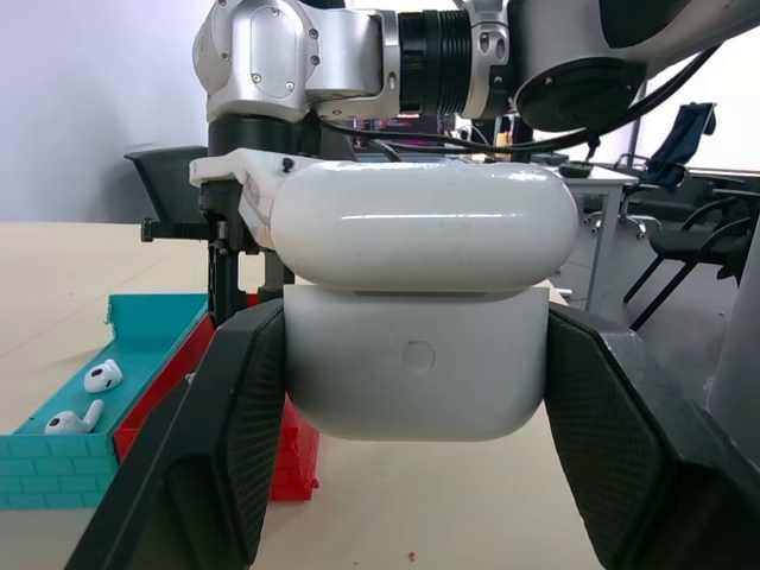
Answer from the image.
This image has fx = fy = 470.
Is it the white case or the teal tray that's farther from the camera? teal tray
